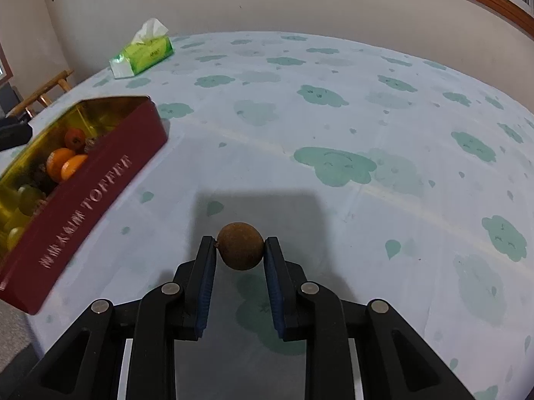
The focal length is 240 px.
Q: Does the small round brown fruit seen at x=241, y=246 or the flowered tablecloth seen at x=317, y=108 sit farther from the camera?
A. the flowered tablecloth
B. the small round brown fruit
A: A. the flowered tablecloth
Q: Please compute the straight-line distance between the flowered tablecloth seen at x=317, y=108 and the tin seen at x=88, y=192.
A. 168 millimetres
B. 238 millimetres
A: B. 238 millimetres
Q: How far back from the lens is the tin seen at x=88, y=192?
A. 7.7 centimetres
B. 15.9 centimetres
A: B. 15.9 centimetres
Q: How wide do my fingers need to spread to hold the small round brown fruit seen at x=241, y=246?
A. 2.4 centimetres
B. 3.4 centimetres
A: A. 2.4 centimetres
